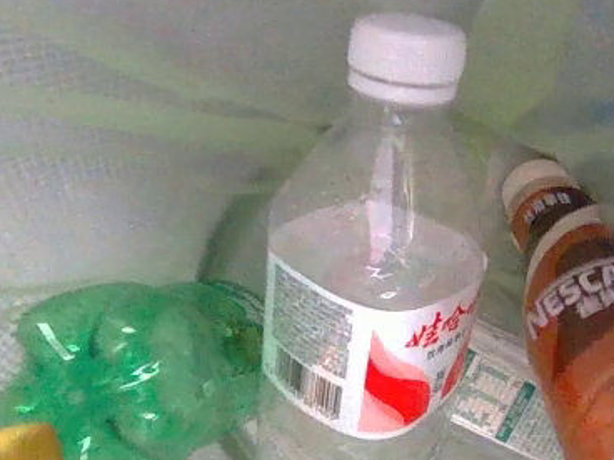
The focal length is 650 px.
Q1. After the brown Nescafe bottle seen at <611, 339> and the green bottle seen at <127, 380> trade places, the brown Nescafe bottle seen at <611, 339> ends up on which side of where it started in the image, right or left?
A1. left

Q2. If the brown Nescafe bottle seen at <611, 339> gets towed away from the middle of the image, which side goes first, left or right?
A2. right

